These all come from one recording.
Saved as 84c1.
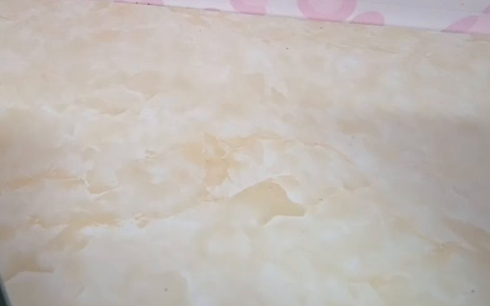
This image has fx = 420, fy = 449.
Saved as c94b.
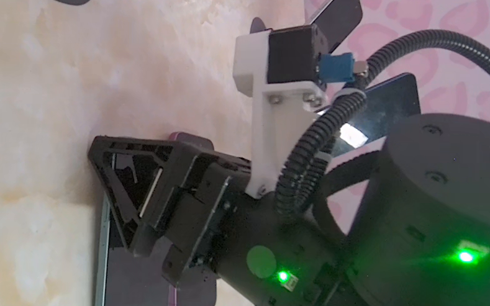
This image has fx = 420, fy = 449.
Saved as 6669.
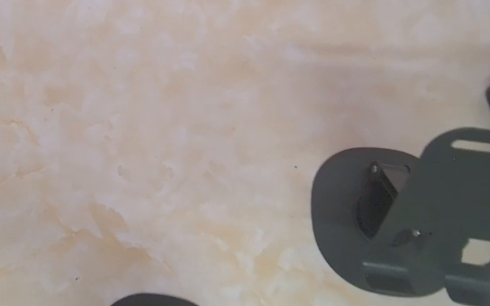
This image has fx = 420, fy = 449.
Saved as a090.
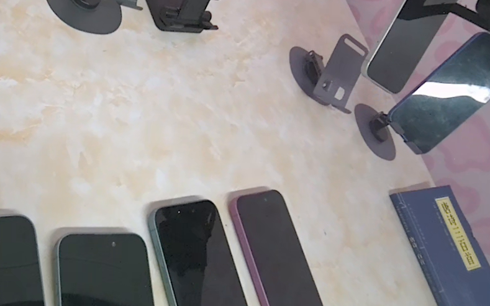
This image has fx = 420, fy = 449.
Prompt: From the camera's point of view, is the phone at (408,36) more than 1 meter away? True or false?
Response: false

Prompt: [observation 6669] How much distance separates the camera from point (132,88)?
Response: 0.28 meters

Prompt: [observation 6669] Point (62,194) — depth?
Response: 0.25 meters

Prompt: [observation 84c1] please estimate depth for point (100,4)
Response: 0.39 meters

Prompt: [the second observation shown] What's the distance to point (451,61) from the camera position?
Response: 0.78 meters

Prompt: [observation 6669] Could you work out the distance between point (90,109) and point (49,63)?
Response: 0.05 meters

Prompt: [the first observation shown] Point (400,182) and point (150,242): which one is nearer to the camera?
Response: point (150,242)

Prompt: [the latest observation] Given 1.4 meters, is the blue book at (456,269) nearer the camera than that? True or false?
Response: true

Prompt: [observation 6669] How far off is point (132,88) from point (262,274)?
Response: 0.14 meters

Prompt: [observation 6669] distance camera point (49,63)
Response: 0.28 meters

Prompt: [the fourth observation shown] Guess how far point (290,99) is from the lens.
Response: 0.55 meters

